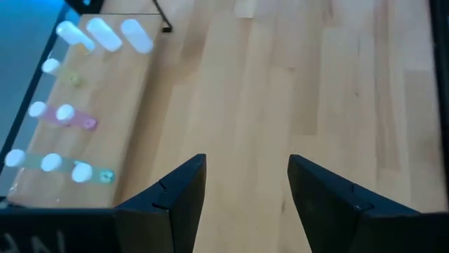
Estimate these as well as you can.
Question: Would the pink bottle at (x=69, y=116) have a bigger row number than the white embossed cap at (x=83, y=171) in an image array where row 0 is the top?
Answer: no

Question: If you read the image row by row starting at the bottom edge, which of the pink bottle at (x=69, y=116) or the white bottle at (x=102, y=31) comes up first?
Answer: the pink bottle

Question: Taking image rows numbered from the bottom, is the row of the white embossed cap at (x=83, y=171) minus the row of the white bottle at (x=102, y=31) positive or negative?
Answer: negative

